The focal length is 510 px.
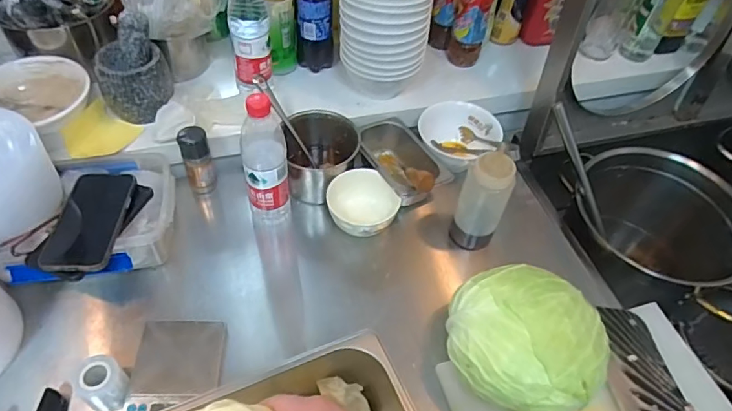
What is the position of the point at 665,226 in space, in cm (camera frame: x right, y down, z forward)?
(60.7, 4.3, 103.5)

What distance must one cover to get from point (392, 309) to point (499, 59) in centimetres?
62.1

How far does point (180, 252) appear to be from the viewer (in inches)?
31.94

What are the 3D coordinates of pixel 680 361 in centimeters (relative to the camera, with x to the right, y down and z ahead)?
(43.5, 21.6, 70.7)

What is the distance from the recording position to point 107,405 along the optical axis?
0.615m

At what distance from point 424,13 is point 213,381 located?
24.79 inches

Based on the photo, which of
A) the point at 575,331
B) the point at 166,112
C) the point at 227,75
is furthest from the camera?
the point at 227,75

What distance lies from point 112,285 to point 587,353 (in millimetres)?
649

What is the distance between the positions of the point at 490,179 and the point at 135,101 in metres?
0.561

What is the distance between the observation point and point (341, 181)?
2.640 ft

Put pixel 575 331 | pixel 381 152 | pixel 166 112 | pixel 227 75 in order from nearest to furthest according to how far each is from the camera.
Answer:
1. pixel 575 331
2. pixel 166 112
3. pixel 381 152
4. pixel 227 75

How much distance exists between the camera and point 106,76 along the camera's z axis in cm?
78.2

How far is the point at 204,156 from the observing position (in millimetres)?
805

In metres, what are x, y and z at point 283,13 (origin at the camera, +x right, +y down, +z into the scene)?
(-0.143, -0.333, 0.879)

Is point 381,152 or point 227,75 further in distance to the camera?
point 227,75

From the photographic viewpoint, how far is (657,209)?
1034 mm

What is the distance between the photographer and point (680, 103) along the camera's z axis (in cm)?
105.2

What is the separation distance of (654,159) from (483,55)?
1.381 feet

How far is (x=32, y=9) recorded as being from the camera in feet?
2.506

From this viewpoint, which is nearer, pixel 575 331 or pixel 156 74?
pixel 575 331

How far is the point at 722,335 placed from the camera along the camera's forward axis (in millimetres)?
1047

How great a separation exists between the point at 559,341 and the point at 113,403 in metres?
0.541

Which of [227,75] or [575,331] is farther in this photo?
[227,75]
